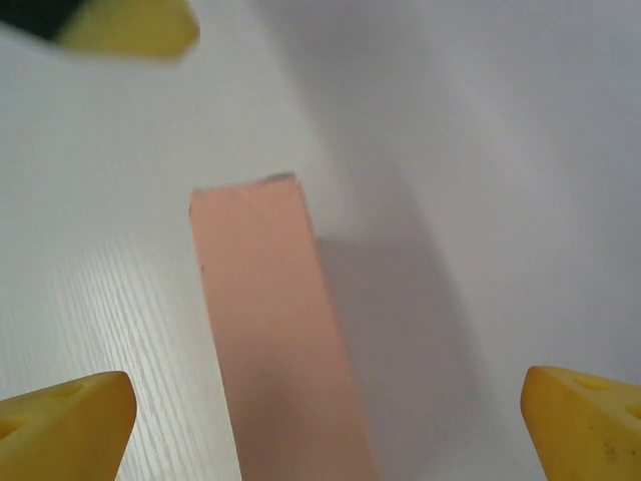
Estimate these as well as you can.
Let me know the depth of the spot at (387, 445). -> I'd estimate 21.0 cm.
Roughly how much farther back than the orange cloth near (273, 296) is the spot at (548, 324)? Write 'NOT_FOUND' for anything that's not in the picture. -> NOT_FOUND
Find the box. Give the pixel, then the depth in cm. Write 'NOT_FOUND' for anything that's not in the picture. -> (270, 341), 12.2 cm
